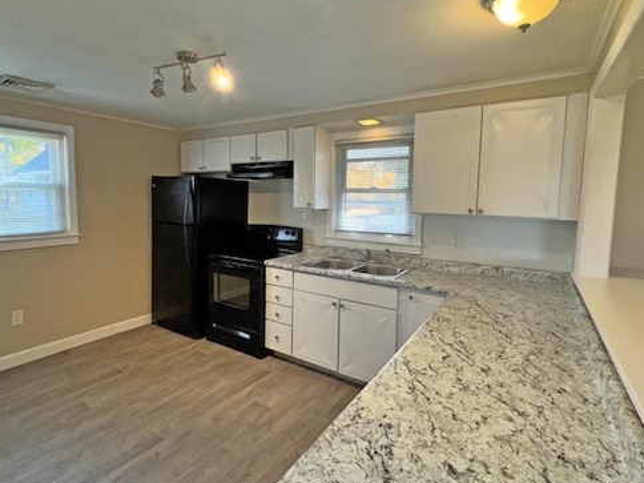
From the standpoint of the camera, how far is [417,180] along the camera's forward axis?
8.97 ft

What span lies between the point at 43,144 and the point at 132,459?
2815 mm

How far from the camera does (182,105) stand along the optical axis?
3052 mm

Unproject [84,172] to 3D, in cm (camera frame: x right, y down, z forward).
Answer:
(-236, -70, 333)

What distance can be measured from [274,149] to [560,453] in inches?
121

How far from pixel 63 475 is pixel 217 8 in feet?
8.19

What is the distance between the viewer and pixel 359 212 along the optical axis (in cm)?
342

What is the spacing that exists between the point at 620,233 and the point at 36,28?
3570 mm

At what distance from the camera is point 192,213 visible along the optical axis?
347 centimetres

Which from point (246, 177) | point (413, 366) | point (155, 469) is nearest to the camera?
point (413, 366)

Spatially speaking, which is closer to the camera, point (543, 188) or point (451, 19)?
point (451, 19)

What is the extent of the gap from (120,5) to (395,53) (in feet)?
4.60

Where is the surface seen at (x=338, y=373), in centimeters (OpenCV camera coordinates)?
(13, 107, 293)

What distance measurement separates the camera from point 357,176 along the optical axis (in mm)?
3403

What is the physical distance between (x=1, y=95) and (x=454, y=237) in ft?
12.9

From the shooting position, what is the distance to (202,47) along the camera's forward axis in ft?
5.97

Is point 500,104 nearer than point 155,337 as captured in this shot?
Yes

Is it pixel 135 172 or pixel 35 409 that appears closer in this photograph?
pixel 35 409

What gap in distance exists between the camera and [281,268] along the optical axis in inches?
121

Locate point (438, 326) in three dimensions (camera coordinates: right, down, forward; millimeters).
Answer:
(535, 388, 1655)

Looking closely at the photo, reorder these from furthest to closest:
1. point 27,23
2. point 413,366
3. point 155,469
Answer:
point 155,469
point 27,23
point 413,366

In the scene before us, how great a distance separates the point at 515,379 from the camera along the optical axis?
1204 mm

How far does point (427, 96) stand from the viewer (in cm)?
268
